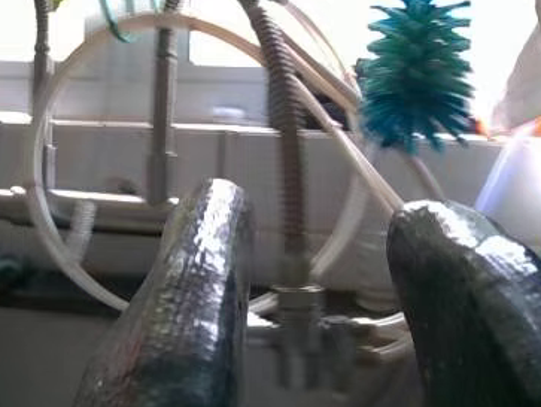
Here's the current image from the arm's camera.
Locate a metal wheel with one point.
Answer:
I can't spot any metal wheel.
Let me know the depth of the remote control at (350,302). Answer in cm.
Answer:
The camera can't see the remote control from here.
